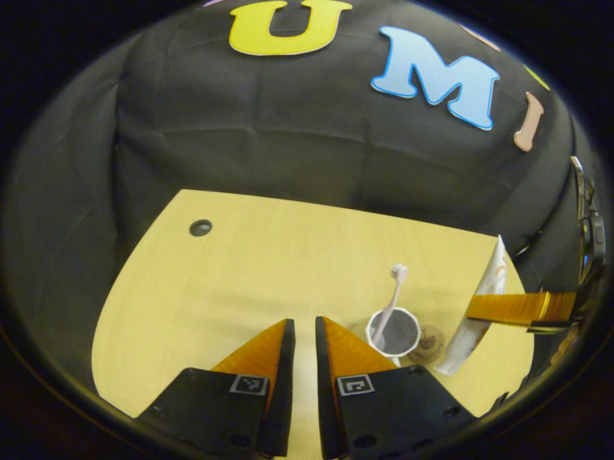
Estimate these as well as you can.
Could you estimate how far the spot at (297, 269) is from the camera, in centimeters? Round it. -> 36 cm
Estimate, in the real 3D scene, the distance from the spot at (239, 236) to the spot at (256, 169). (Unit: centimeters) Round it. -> 27 cm
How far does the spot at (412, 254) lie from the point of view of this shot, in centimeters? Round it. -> 42 cm
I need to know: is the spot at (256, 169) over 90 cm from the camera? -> no
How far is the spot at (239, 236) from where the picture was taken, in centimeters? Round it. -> 40 cm
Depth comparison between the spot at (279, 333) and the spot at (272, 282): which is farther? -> the spot at (272, 282)
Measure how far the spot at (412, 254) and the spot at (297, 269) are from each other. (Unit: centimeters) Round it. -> 27 cm
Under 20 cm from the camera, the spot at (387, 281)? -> no
